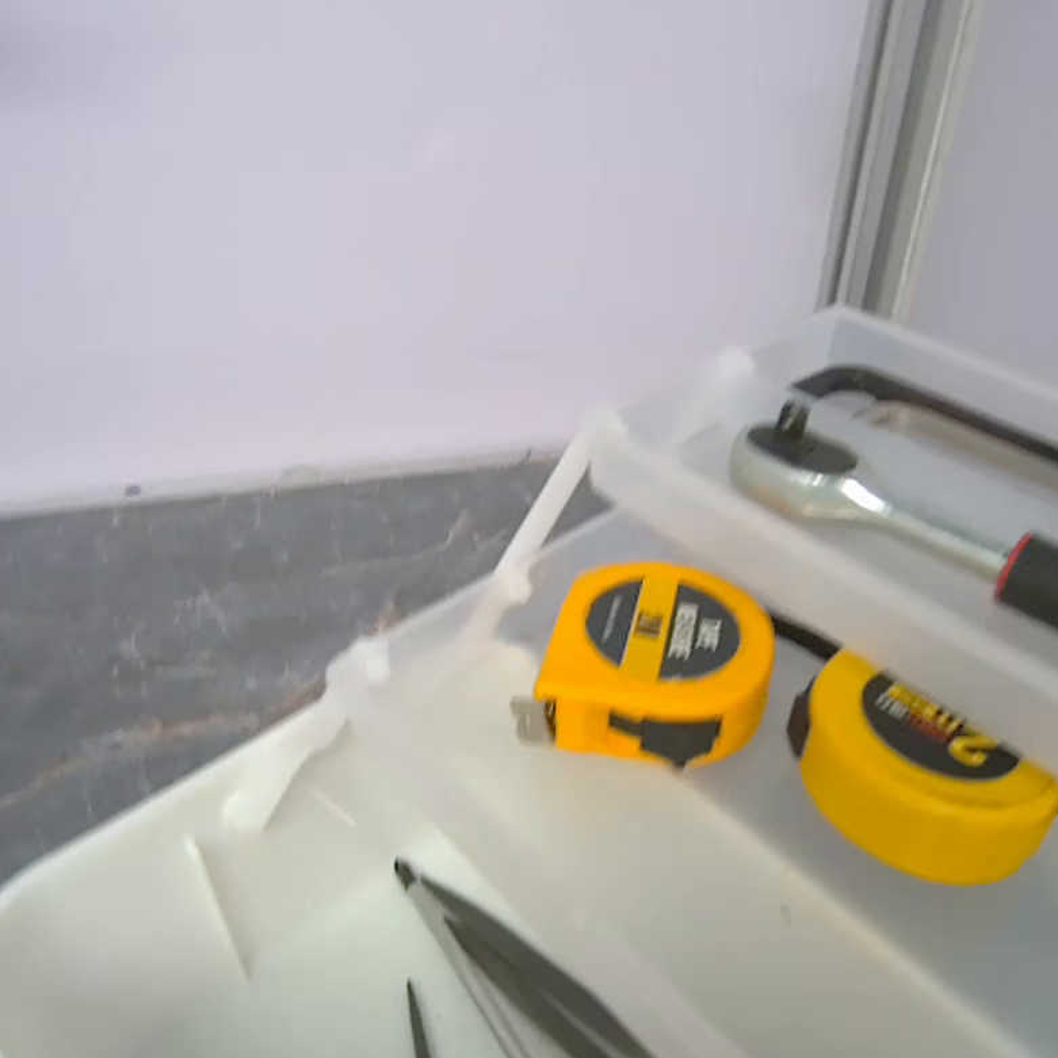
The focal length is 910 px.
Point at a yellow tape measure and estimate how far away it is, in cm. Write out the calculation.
Location: (664, 646)
Edge pixels: (547, 646), (768, 680)
Size in pixels = sqrt((768 - 547)^2 + (680 - 646)^2) = 224 px
True size: about 5.6 cm
Depth = focal length * true size / size in pixels = 910 * 5.6 / 224 = 22.8 cm
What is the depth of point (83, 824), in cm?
31.2
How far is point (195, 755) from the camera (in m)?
0.34
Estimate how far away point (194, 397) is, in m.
0.44
